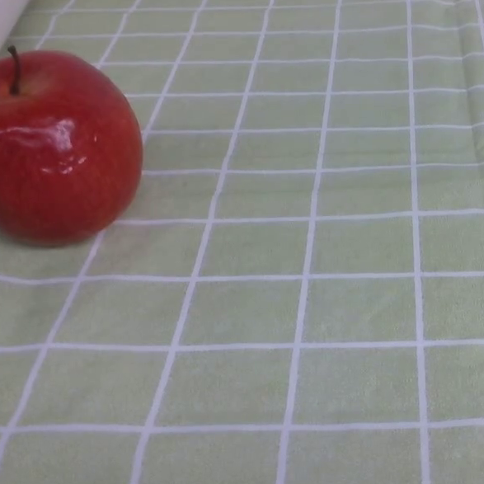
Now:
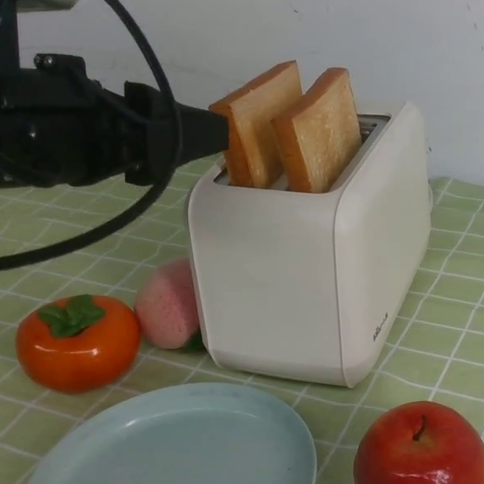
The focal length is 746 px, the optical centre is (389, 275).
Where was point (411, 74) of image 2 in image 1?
out of view
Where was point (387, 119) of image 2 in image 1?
out of view
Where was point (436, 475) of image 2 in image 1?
[47, 123]
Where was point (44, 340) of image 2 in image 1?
out of view
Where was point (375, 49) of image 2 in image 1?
out of view
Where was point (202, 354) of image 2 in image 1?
out of view
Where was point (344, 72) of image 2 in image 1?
out of view
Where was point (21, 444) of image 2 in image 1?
out of view
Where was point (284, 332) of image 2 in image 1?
out of view
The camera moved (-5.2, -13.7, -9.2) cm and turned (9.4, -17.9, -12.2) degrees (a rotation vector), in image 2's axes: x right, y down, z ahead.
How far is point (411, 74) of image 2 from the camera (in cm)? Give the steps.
Same point in image 1: out of view, so can't triangulate
Estimated depth ≈ 82.0 cm
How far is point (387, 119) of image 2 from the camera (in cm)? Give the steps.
Same point in image 1: out of view, so can't triangulate
Estimated depth ≈ 60.7 cm
